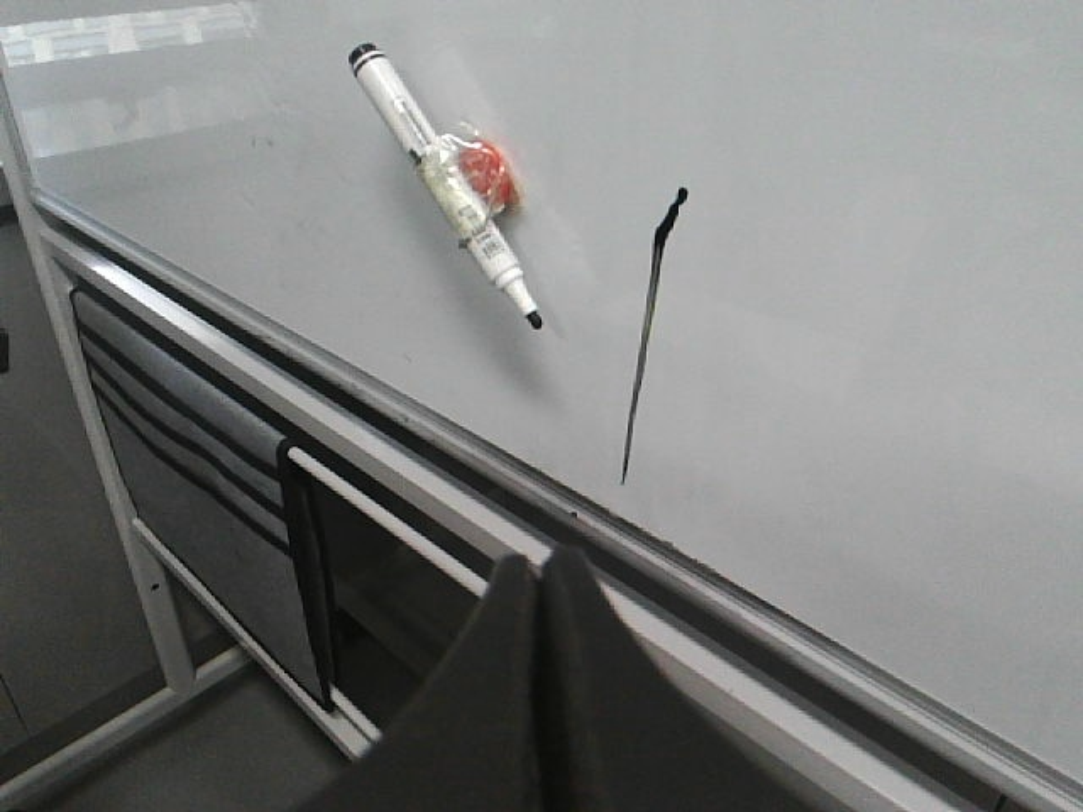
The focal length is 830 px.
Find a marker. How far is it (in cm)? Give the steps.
Position in the image: (434, 153)
Edge pixels: (362, 45), (540, 325)
Size in pixels = sqrt((540 - 362)**2 + (325 - 45)**2) = 332 px
Actual size ~ 13.5 cm
Depth = focal length * actual size / size in pixels = 830 * 13.5 / 332 = 33.8 cm
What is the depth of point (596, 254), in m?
0.32
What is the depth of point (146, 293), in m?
0.69
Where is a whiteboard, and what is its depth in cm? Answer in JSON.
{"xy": [858, 430], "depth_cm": 26.5}
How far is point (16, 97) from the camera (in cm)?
73.0
